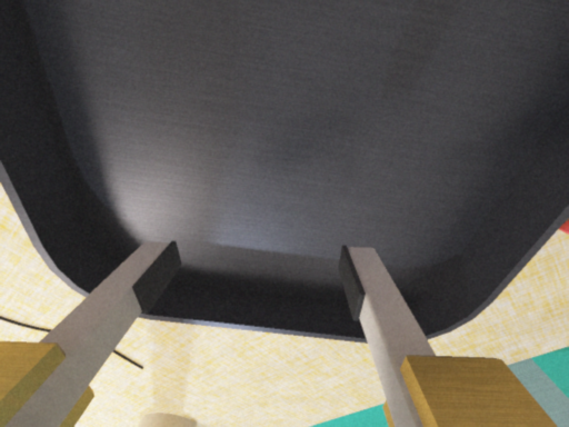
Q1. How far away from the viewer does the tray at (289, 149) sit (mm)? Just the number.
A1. 136

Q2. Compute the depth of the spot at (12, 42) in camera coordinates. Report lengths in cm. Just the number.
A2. 10.7

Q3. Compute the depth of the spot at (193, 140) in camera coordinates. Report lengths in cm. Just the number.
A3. 13.5

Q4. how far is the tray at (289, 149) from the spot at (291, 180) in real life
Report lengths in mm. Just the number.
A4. 21

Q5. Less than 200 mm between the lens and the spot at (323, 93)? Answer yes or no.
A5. yes

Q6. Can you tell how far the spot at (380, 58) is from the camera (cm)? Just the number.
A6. 11.3

